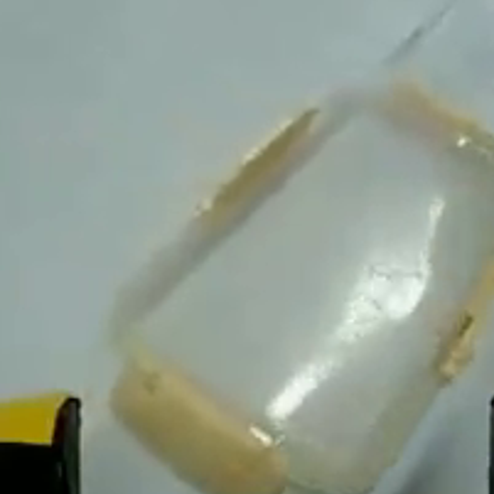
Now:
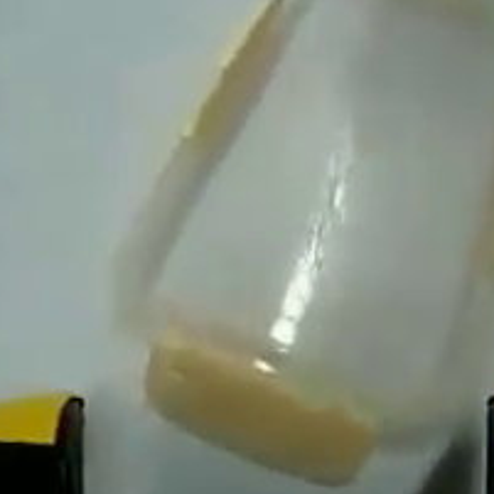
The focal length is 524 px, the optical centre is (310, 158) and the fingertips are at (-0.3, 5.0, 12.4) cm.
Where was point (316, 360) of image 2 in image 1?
[263, 410]
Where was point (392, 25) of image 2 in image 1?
[407, 164]
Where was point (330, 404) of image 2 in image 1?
[265, 446]
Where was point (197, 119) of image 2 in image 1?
[215, 198]
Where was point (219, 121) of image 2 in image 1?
[232, 206]
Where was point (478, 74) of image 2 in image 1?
[472, 220]
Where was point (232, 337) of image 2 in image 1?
[195, 374]
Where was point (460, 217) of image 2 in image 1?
[416, 329]
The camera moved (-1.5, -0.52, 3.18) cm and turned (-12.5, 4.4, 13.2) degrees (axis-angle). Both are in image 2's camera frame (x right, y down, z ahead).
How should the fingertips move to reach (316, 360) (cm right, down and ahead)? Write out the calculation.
Same point in image 1: (263, 410)
Lens distortion: too large to triangulate
Depth by eye ≈ 13.9 cm
Right of the camera ≈ 0.2 cm
Down from the camera ≈ 5.7 cm
Offset = (right, down, depth) - fingertips = (0.2, 5.7, 13.9) - (-0.3, 5.0, 12.4) = (0.5, 0.7, 1.5) cm
Would closing now pinch that exact spot? maybe
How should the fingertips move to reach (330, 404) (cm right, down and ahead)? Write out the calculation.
Same point in image 1: (265, 446)
Lens distortion: too large to triangulate
Depth by eye ≈ 13.1 cm
Right of the camera ≈ 0.5 cm
Down from the camera ≈ 6.7 cm
Offset = (right, down, depth) - fingertips = (0.5, 6.7, 13.1) - (-0.3, 5.0, 12.4) = (0.8, 1.7, 0.7) cm
Would closing now pinch that exact spot? maybe
